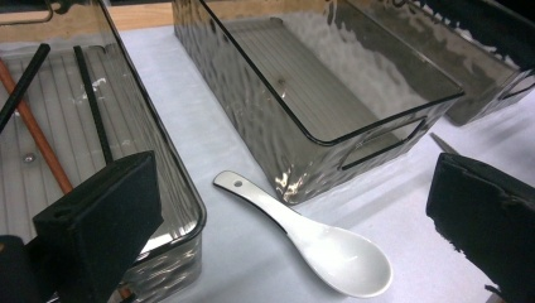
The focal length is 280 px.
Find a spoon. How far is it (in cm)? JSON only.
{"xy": [316, 241], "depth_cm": 18.4}
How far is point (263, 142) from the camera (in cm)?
20.3
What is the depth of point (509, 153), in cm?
29.6
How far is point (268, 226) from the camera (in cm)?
19.5
